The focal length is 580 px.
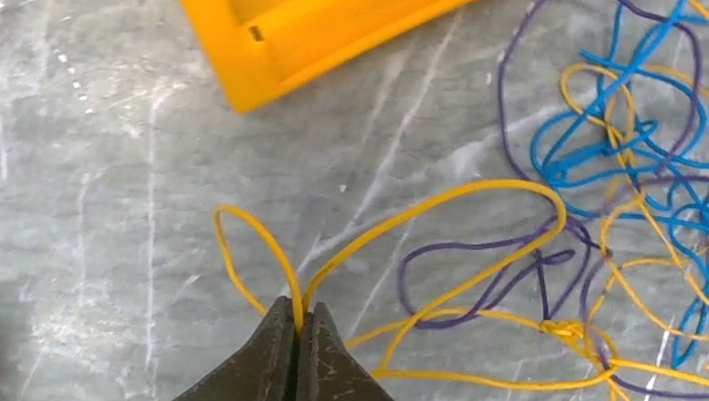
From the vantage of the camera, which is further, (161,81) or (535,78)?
(535,78)

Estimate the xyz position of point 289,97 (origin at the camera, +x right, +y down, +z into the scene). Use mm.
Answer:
(-23, -35, 204)

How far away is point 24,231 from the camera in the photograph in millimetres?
189

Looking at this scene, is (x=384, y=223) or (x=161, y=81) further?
(x=384, y=223)

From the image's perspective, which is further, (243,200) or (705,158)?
(705,158)

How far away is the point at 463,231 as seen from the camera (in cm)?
22.6

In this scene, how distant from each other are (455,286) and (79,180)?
14.2 cm

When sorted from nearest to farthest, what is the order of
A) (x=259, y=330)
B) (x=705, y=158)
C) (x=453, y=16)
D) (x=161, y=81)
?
(x=259, y=330)
(x=161, y=81)
(x=453, y=16)
(x=705, y=158)

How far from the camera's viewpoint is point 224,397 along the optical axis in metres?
0.08

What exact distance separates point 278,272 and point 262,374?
120 millimetres

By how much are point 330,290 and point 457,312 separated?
2.06 inches

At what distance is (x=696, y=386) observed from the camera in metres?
0.26

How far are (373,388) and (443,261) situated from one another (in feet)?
0.46

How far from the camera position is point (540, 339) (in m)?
0.24

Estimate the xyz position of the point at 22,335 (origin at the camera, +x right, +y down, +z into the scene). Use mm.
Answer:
(-114, 46, 192)

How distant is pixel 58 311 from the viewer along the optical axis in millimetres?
194

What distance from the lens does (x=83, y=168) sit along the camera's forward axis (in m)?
0.19

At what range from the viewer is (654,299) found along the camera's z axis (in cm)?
25.0

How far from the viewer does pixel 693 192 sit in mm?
248

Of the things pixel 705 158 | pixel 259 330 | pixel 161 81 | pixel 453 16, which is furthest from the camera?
pixel 705 158

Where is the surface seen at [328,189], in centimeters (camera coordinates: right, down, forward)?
(-0.9, -0.4, 21.1)

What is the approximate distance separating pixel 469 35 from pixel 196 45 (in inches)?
3.79

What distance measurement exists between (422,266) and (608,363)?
0.10 meters
